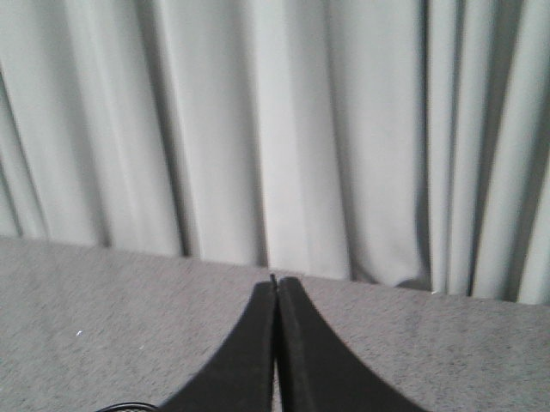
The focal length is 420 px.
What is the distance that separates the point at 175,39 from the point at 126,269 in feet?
1.192

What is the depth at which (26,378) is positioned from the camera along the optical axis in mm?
475

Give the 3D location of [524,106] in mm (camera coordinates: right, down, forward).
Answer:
(278, -103, 479)

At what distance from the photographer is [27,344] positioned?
20.78 inches

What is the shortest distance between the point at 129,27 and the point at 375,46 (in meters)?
0.338

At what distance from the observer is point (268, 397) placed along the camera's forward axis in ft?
0.210

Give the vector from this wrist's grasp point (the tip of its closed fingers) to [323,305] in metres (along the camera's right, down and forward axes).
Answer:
(0.060, 0.114, 0.452)

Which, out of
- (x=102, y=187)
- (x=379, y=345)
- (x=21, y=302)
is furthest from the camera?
(x=102, y=187)

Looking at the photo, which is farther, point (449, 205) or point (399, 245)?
point (399, 245)

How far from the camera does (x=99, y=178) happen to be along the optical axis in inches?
29.08

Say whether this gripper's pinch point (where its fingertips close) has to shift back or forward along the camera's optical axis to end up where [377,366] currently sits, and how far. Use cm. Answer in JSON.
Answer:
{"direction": "forward", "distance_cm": 35.1}

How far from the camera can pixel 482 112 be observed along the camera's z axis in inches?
19.70

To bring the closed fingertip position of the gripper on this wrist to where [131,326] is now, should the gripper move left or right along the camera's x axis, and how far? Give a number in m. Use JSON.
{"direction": "left", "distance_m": 0.192}

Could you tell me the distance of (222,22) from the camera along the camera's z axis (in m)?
0.561

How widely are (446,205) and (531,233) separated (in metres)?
0.113

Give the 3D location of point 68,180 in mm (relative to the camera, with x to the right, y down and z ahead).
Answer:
(-362, -28, 730)

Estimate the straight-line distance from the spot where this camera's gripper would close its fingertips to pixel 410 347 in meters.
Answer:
0.428

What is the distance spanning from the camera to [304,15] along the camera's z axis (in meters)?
0.512

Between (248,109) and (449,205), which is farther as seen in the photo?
(248,109)

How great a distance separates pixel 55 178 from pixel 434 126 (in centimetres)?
62.0

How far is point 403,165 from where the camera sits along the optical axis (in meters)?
0.572

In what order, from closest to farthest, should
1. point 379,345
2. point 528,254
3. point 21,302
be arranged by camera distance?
1. point 379,345
2. point 528,254
3. point 21,302

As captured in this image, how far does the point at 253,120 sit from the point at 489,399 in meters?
0.442

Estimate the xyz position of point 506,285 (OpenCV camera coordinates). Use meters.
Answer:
(0.314, 0.122, 0.584)

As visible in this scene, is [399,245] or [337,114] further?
[399,245]

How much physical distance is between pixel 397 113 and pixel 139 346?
43.3 centimetres

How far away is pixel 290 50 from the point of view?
0.523 metres
